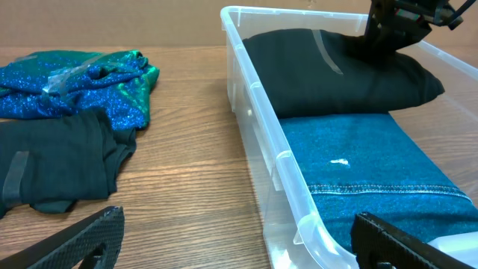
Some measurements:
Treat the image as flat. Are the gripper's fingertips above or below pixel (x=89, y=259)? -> The gripper's fingertips appear above pixel (x=89, y=259) in the image.
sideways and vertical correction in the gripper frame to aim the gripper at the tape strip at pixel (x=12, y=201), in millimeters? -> Move 213 mm left and 82 mm down.
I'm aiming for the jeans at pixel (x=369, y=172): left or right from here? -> Right!
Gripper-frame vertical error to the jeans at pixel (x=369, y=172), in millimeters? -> The gripper should go 71 mm down.
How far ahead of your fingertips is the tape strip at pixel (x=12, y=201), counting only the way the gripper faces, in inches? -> Close to 4.1 in.
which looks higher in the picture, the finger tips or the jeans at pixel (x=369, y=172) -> The jeans at pixel (x=369, y=172) is higher in the picture.
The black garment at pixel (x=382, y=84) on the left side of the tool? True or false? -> False.
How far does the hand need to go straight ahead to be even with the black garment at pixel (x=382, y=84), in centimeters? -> Something like 22.3 cm.
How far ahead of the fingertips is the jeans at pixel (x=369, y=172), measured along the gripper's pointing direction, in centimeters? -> Around 13.5 cm forward.
